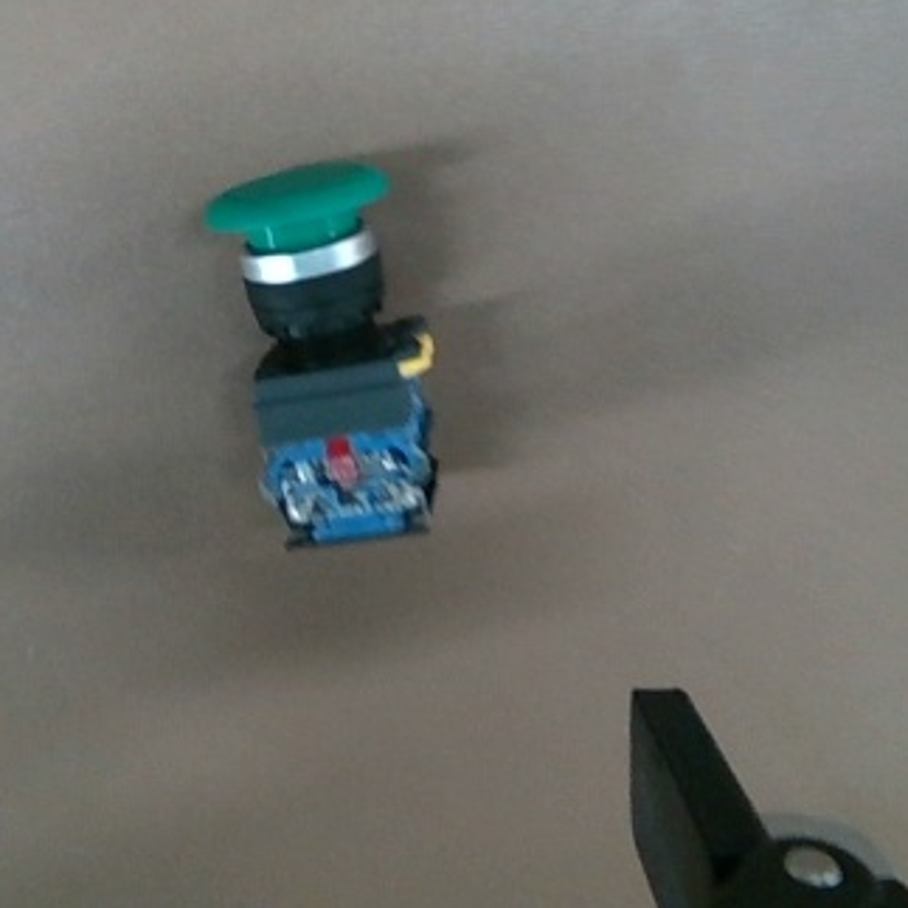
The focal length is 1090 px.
[INFO] vertical error from the gripper axis to the button at pixel (327, 369), wrist view: 4.2 cm up
